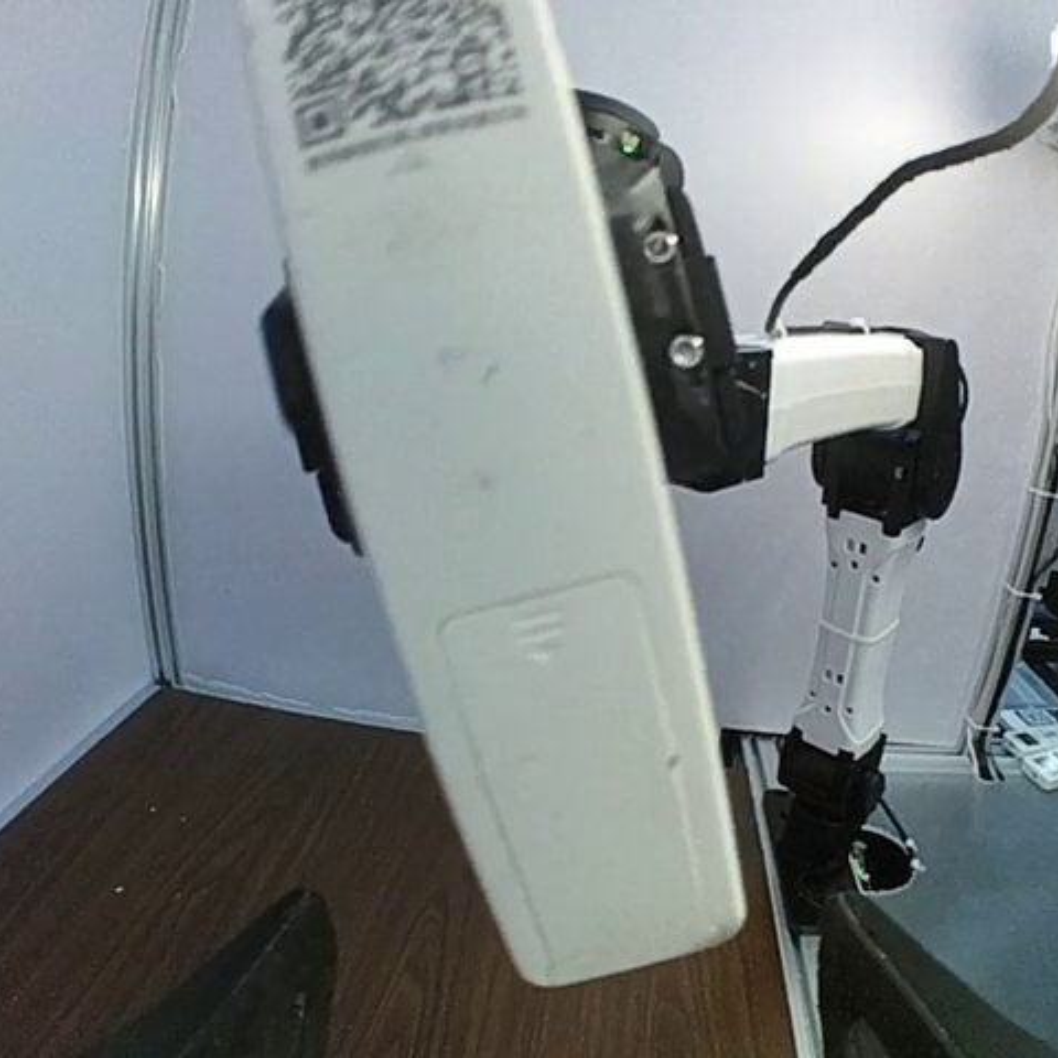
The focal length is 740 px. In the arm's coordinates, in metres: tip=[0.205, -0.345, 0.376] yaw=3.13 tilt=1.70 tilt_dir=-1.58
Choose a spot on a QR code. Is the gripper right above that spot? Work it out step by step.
QR code: at (384, 76)
Going straight down, the gripper lands at: (575, 936)
Gap right in the image ≈ -0.027 m
Gap up in the image ≈ 0.008 m
Image right, in the arm's axes = (cos(yaw), sin(yaw)) = (cos(3.13), sin(3.13)) = (-1.000, 0.012)
Image up, in the arm's axes = (-sin(yaw), cos(yaw)) = (-0.012, -1.000)
Move = gap right × image right + gap up × image up = -0.027 × (-1.000, 0.012) + 0.008 × (-0.012, -1.000) = (0.027, -0.008) m
Goal = tip + move = (0.205, -0.345) + (0.027, -0.008) = (0.232, -0.353) m
Length of the move = √(0.027² + (-0.008)²) = 0.028 m
Lined up (within 0.02 m)? 0.028 ≥ 0.02, so no
